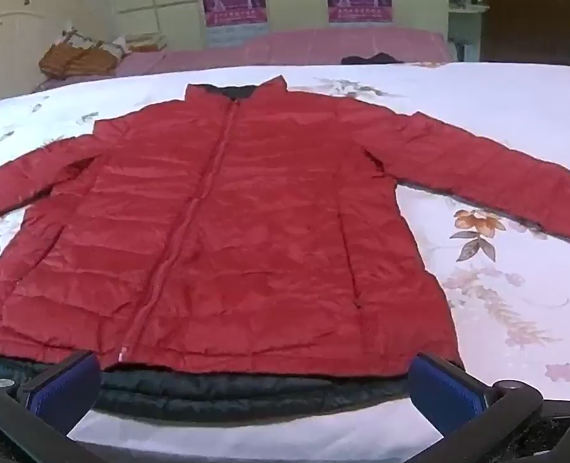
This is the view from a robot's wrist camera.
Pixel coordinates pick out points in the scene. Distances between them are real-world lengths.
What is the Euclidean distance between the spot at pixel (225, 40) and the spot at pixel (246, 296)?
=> 260.1 centimeters
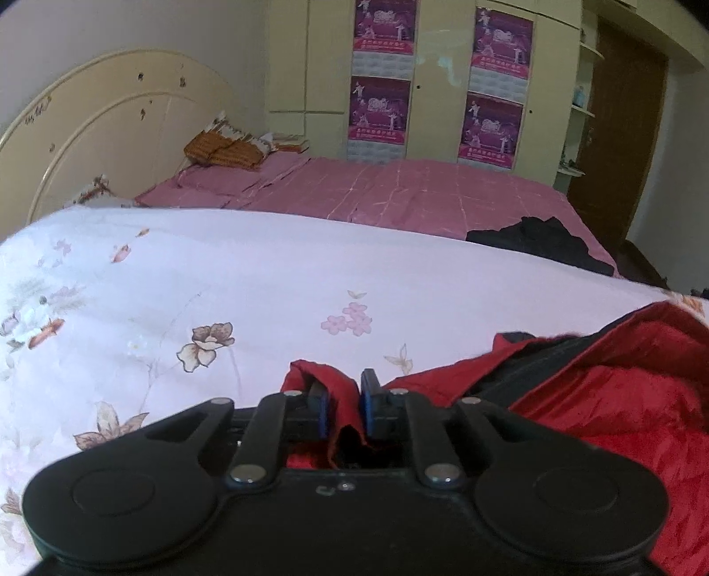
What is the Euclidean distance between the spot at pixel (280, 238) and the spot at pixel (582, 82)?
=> 271.9 centimeters
